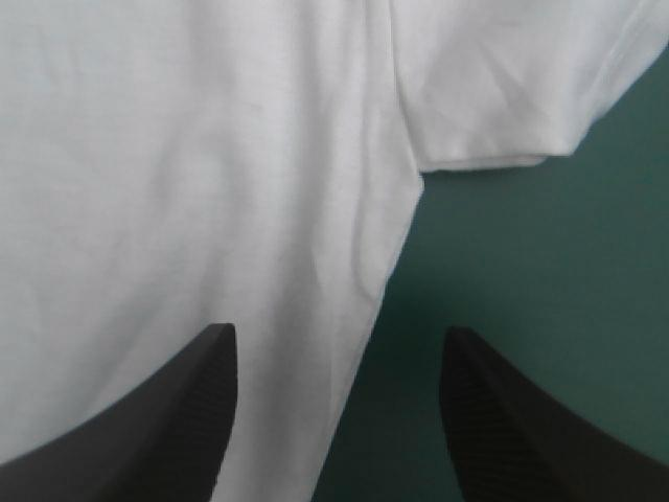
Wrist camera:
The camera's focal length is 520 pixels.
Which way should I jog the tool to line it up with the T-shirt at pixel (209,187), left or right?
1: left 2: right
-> 1
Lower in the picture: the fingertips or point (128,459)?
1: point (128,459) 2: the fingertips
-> 1
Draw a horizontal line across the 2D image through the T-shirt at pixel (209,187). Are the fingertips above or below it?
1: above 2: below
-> 2
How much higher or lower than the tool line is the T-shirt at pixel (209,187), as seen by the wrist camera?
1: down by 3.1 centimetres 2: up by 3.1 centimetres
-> 2
